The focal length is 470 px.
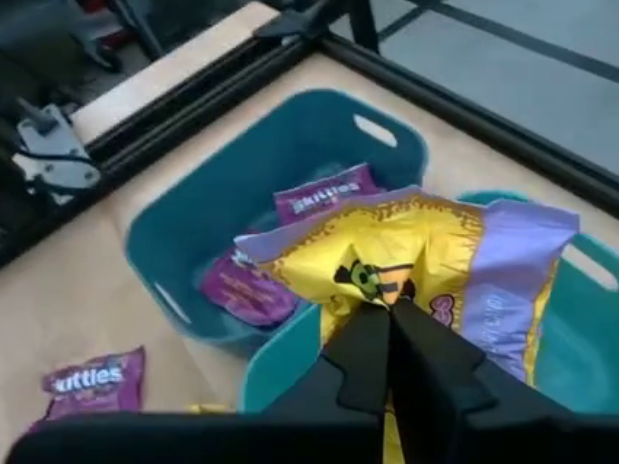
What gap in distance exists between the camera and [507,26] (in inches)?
73.00

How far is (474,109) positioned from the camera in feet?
1.37

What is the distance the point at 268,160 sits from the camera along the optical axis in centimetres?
40.2

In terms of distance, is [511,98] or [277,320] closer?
[277,320]

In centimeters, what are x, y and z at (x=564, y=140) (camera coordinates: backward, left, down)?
(-143.4, -80.7, -29.0)

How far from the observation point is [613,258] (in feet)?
0.78

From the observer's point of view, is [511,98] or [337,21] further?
[511,98]

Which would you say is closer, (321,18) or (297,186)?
(297,186)

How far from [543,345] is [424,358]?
10.17 inches

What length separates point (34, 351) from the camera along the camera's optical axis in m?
0.42

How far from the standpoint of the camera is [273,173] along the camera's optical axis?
0.41m

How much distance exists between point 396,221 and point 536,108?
167.3cm

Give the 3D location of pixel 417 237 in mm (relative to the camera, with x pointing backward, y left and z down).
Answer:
(-110, -26, 1)

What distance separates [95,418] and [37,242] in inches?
20.84

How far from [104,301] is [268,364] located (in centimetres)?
22.8

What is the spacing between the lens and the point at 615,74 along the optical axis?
5.033 ft

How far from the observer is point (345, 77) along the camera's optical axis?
1.699ft

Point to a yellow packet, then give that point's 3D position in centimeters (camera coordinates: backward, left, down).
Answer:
(407,250), at (-10.7, -2.3, 0.4)
